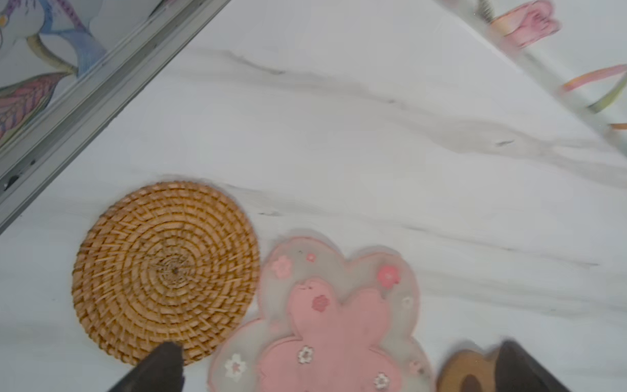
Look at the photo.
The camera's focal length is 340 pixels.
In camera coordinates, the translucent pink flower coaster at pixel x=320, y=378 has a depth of 24.0 centimetres.
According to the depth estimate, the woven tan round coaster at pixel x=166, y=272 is 23.2 centimetres from the camera.
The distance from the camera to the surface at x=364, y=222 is 26.8 centimetres.
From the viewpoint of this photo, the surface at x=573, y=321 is 28.9 centimetres away.
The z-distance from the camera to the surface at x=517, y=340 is 27.5 centimetres.
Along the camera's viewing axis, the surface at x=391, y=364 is 25.1 centimetres out.
